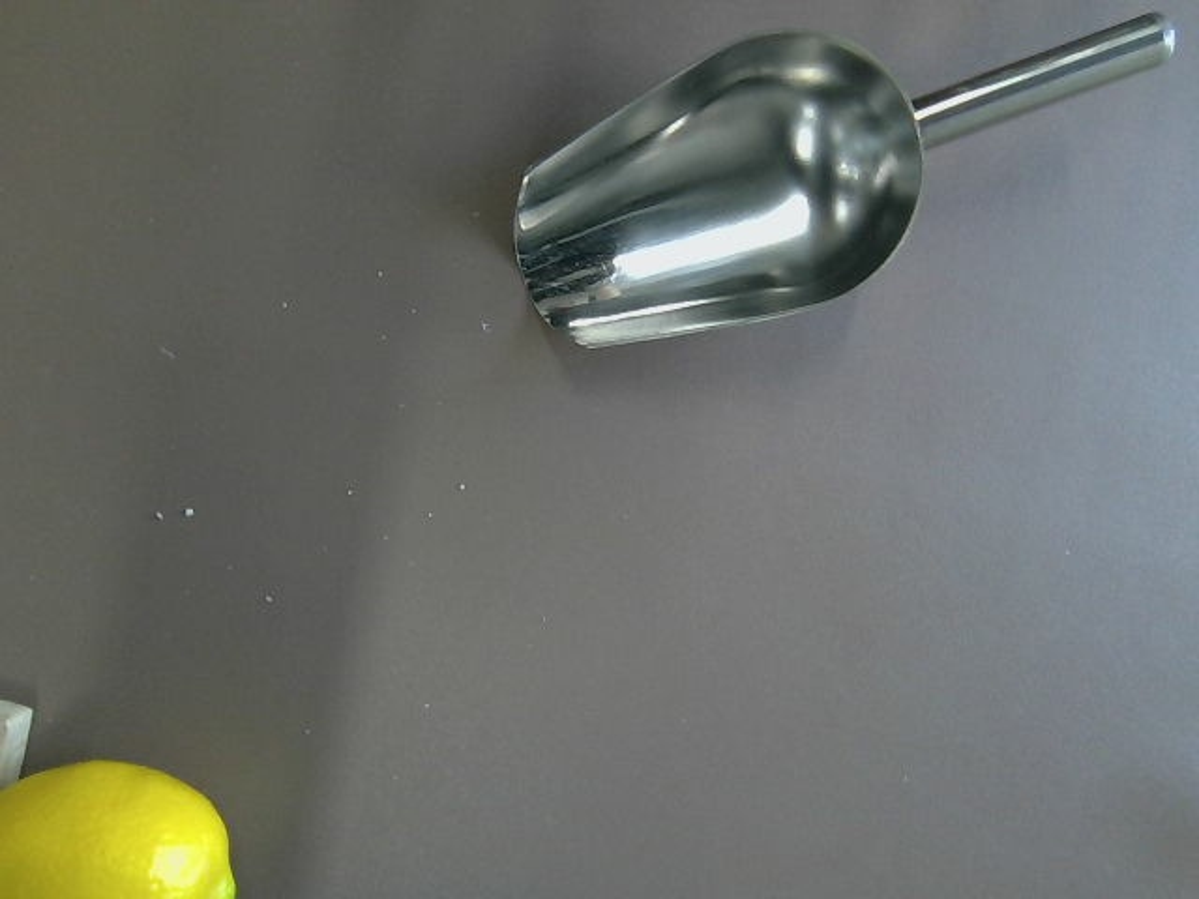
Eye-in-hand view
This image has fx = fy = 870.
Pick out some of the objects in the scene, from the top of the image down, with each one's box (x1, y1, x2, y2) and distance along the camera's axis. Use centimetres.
1. metal scoop: [515, 13, 1175, 346], 31.6 cm
2. yellow lemon: [0, 760, 236, 899], 28.2 cm

